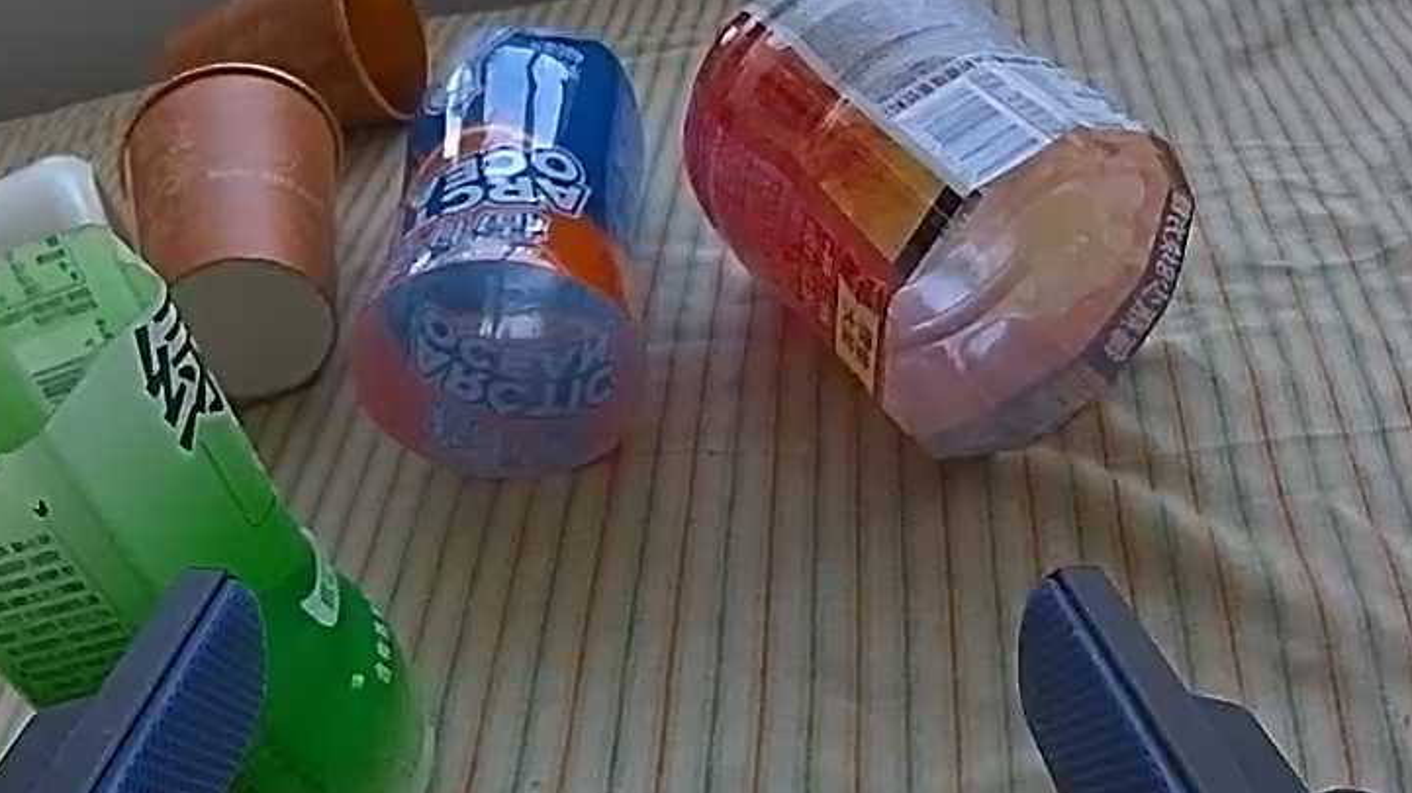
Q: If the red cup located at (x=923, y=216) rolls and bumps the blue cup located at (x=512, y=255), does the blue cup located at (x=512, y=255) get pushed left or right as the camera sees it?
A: left
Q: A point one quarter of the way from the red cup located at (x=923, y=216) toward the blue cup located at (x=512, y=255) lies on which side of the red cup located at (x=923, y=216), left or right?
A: left
